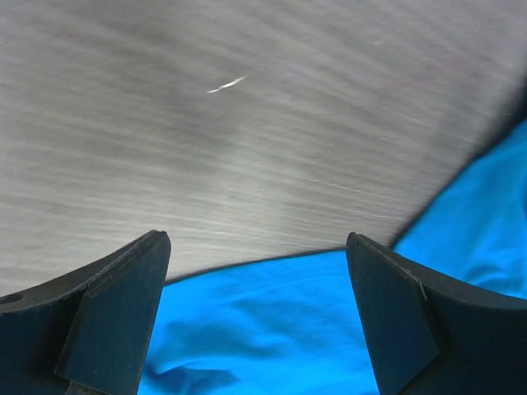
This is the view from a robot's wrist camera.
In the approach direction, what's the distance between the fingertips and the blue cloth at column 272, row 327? 6 mm
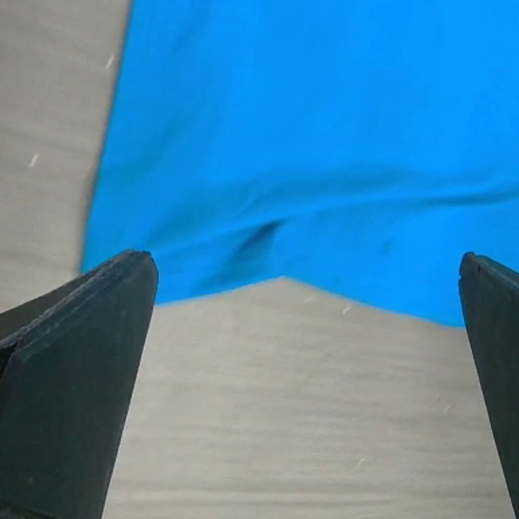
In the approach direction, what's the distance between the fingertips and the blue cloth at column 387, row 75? 260 mm
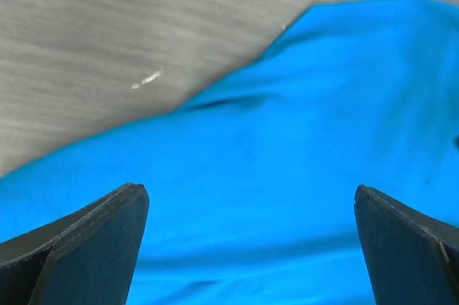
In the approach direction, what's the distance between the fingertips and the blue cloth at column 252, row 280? 30 mm
